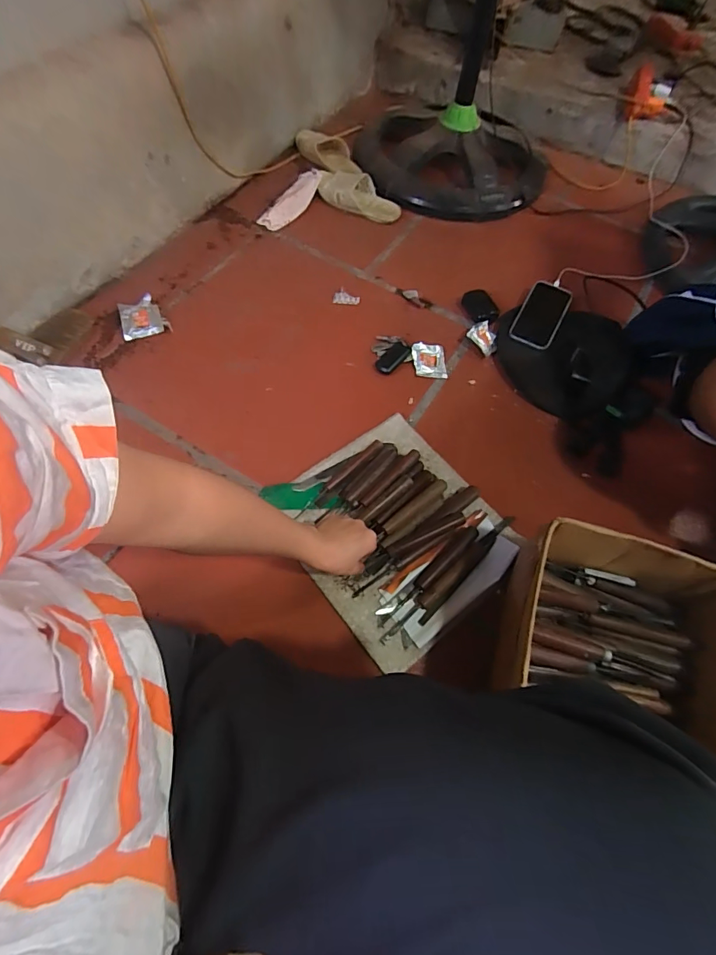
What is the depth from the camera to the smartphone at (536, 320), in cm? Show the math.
Edge pixels: (556, 283), (525, 345)
Real span across the view ≈ 13.3 cm
Span in pixels = √((556 - 525)² + (345 - 283)²) = 69 px
Focal length ≈ 450 px
Distance from the camera = focal length × real span / span in pixels = 450 × 13.3 / 69 = 86.7 cm
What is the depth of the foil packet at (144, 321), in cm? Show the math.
Edge pixels: (123, 339), (169, 322)
Real span across the view ≈ 9.0 cm
Span in pixels = √((169 - 123)² + (339 - 322)²) = 49 px
Distance from the camera = focal length × real span / span in pixels = 450 × 9.0 / 49 = 82.7 cm
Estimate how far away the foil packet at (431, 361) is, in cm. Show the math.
Edge pixels: (429, 344), (429, 378)
Real span across the view ≈ 6.2 cm
Span in pixels = 378 - 344 = 34 px
Distance from the camera = focal length × real span / span in pixels = 450 × 6.2 / 34 = 82.1 cm
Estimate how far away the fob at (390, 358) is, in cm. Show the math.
Edge pixels: (376, 371), (408, 345)
Real span across the view ≈ 7.3 cm
Span in pixels = √((408 - 376)² + (371 - 345)²) = 41 px
Distance from the camera = focal length × real span / span in pixels = 450 × 7.3 / 41 = 80.1 cm
